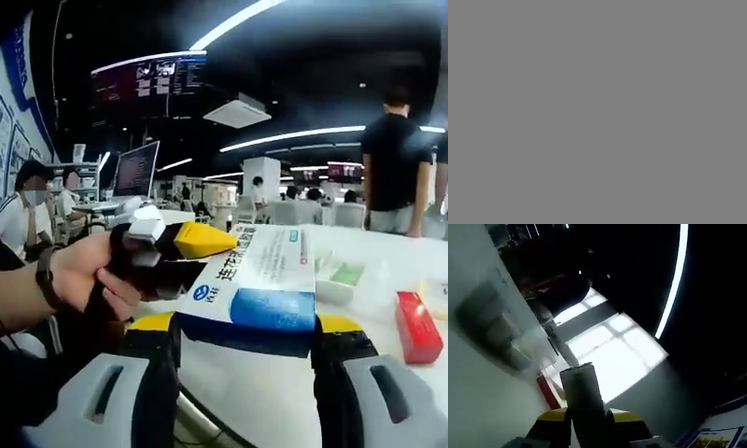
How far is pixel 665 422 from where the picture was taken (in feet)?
5.777

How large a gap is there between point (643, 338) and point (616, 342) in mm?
665

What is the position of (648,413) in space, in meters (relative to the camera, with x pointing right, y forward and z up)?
(0.984, 1.946, -1.414)

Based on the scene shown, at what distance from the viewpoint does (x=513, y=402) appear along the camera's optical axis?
143mm

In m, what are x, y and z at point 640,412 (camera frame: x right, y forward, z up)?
(0.819, 1.986, -1.401)

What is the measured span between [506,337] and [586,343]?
118.02 inches

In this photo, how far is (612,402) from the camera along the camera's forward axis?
2198 mm

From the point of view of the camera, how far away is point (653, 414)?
6.294ft

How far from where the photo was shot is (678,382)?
2.205 metres

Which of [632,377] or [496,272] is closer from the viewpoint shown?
[496,272]

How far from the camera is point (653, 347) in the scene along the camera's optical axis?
281.9 centimetres

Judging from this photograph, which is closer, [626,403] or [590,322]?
[626,403]

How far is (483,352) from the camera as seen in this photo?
13.2 centimetres

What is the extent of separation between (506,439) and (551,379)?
30.6cm

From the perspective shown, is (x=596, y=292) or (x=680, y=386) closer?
(x=680, y=386)

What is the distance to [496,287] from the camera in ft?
0.438

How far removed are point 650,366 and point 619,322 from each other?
1456 mm

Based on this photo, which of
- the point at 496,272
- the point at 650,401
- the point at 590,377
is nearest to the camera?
the point at 590,377

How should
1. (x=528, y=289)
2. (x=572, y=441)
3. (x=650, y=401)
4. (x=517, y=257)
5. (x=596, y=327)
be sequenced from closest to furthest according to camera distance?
(x=572, y=441), (x=517, y=257), (x=528, y=289), (x=650, y=401), (x=596, y=327)

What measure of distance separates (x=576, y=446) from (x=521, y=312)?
2.028ft

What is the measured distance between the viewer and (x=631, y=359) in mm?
2716

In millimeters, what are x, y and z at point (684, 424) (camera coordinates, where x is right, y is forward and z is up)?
(1736, 1628, -1647)

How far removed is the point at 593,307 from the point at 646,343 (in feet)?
6.264
